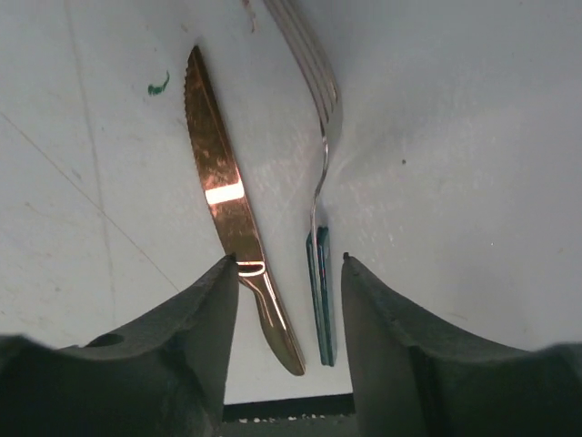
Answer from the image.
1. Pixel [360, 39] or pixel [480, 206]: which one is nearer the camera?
Pixel [360, 39]
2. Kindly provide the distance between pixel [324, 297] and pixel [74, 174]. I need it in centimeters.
Approximately 13.5 cm
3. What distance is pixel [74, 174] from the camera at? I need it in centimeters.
Approximately 17.8 cm
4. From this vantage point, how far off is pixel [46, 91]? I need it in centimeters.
Approximately 15.2 cm
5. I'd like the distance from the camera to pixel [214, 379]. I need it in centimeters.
Approximately 10.4 cm
